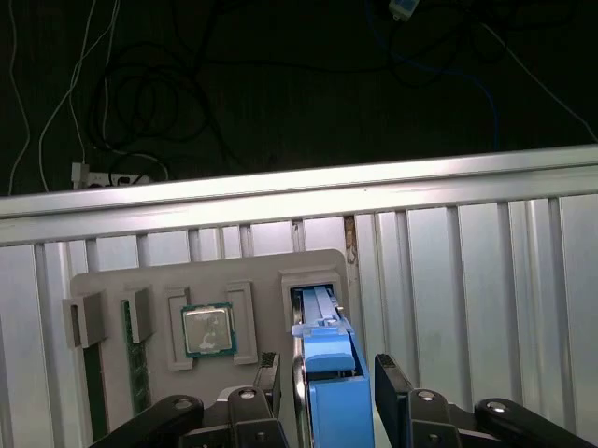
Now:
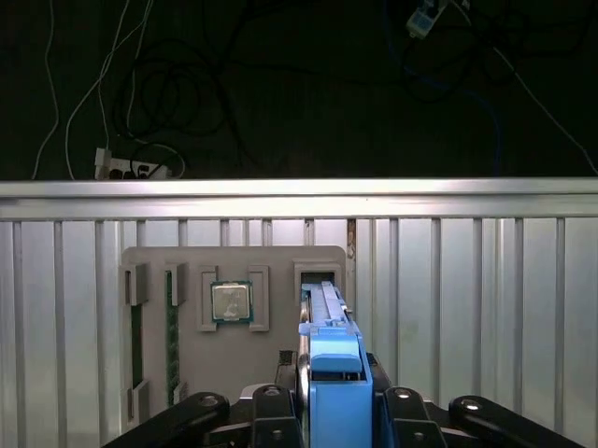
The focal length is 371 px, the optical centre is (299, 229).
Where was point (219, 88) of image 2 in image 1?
[197, 89]
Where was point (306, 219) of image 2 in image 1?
[292, 221]
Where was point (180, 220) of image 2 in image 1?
[139, 235]
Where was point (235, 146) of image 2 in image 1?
[219, 148]
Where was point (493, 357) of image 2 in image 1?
[535, 368]
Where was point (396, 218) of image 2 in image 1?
[403, 210]
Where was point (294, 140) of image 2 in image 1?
[281, 137]
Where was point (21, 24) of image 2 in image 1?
out of view
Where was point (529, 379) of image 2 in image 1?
[581, 392]
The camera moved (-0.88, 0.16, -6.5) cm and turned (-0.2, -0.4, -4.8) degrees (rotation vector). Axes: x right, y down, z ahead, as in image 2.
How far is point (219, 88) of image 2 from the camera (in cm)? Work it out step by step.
Match in image 1: (197, 89)
Lens distortion: small
Without the rotation = (197, 89) rotated by (0.2, 0.4, 4.8) degrees = (212, 80)
Disparity in y = 80 - 88 = -8 px, too small to triangulate
Estimated depth ≈ 118.0 cm
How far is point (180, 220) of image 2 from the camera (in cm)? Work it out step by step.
Match in image 1: (139, 235)
Lens distortion: small
Without the rotation = (139, 235) rotated by (0.2, 0.4, 4.8) degrees = (142, 220)
Disparity in x = 142 - 180 = -38 px
Pixels from centre = 142 - 299 = -157 px
Depth = (focal length · move right - pixels from centre · move ahead) / disparity = (371 · (-0.88) - (-157) · (-6.5)) / (-38) = (-326.48 - 1020.5) / (-38) = -1346.98 / (-38) = 35.4 cm
